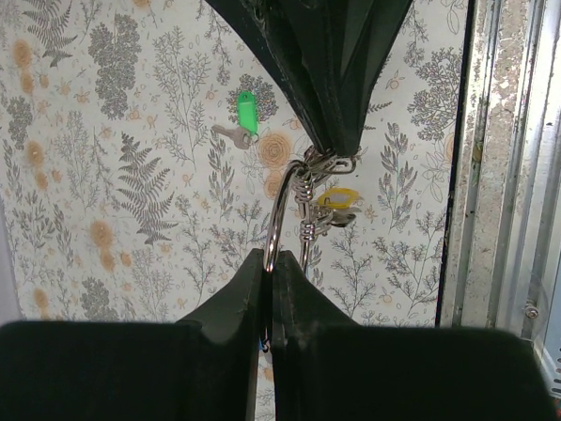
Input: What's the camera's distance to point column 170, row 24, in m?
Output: 0.423
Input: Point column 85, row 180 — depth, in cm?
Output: 53.1
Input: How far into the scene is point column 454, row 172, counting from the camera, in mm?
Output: 346
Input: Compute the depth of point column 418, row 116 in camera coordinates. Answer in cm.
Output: 34.3
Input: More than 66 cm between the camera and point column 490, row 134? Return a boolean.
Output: false
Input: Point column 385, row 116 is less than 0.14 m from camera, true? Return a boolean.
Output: false
